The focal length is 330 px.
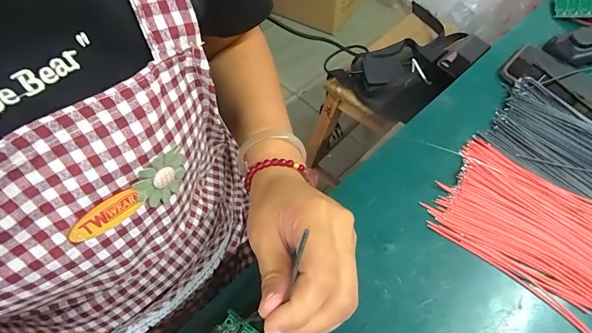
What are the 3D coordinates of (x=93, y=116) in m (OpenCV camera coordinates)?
(-0.100, -0.025, 0.169)

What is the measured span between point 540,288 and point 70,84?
36.0 centimetres

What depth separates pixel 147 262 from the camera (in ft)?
0.799

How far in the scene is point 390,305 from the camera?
26.0 cm

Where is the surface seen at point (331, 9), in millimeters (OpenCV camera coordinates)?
(147, -636, 1332)

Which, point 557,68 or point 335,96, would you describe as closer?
point 557,68

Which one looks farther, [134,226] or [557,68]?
[557,68]

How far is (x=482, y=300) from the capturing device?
0.260 metres

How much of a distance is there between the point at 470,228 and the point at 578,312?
10.2 centimetres

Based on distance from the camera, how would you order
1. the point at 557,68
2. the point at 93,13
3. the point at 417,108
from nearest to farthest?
the point at 93,13
the point at 557,68
the point at 417,108

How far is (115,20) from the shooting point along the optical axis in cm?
16.9

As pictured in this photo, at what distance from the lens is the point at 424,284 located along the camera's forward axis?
26.8cm

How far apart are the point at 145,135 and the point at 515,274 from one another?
1.006ft

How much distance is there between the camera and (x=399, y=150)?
331 mm

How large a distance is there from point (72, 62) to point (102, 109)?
0.025 meters

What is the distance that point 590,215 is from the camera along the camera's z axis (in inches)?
11.41

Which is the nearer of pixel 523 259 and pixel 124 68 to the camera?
pixel 124 68

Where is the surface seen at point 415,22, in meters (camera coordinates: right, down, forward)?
(0.306, -0.364, 0.820)

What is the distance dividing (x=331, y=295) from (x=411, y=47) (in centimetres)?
65.9

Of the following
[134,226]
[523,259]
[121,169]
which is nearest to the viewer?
[121,169]

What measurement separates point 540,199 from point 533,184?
0.060 ft

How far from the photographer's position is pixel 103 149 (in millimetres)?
177

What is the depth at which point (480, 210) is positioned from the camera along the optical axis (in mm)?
293
